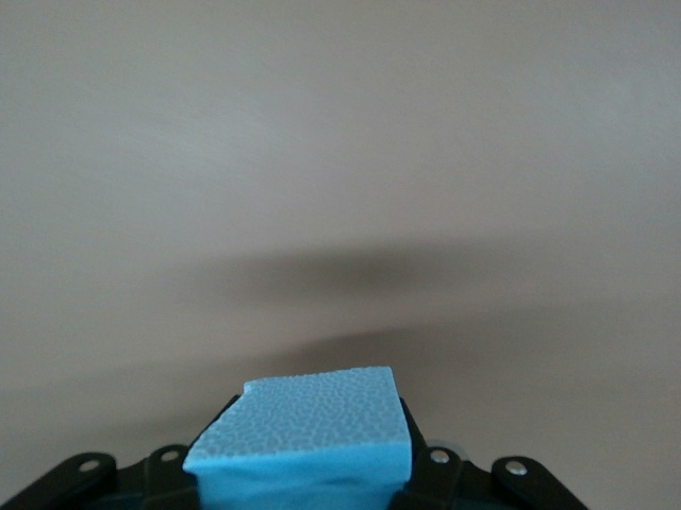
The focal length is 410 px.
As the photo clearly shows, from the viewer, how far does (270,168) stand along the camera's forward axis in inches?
9.21

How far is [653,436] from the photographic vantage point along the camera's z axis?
29.6 cm

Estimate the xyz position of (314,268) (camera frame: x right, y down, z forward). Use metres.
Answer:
(-0.017, 0.005, 0.245)

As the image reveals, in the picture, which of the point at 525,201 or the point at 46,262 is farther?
the point at 525,201

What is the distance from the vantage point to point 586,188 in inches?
10.23

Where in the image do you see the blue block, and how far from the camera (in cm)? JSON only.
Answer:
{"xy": [310, 438], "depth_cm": 10.4}

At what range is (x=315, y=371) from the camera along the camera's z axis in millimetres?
255

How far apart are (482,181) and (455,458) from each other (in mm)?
179

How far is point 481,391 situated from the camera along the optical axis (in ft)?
0.892

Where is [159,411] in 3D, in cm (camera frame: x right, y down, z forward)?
(-11.1, 9.2, 24.6)

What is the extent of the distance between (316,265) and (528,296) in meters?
0.139

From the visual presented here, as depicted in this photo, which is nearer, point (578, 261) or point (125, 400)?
point (125, 400)

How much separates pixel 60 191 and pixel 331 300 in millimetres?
161

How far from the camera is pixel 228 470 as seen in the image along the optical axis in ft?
0.325

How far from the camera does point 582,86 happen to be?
25.0 cm

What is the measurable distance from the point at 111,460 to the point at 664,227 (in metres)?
0.328

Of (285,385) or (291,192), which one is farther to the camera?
(291,192)

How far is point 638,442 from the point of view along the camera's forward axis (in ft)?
0.966
